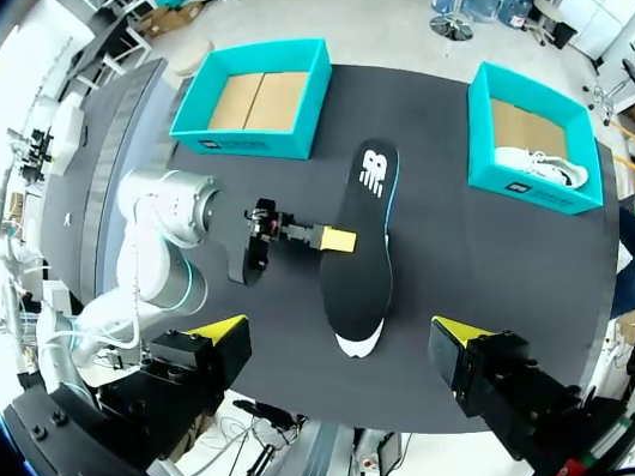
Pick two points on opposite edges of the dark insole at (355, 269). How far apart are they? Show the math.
True span ≈ 25.3 cm
Edges: (352, 341), (363, 142)
Span in pixels = √((363 - 352)² + (341 - 142)²) = 199 px
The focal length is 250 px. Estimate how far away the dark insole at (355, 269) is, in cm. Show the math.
Depth = focal length × true span / span in pixels = 250 × 25.3 / 199 = 31.8 cm
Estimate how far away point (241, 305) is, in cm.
58.3
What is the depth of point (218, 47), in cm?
174.7
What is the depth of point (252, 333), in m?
0.571
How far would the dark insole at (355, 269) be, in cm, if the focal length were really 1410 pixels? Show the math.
Depth = focal length × true span / span in pixels = 1410 × 25.3 / 199 = 179.3 cm
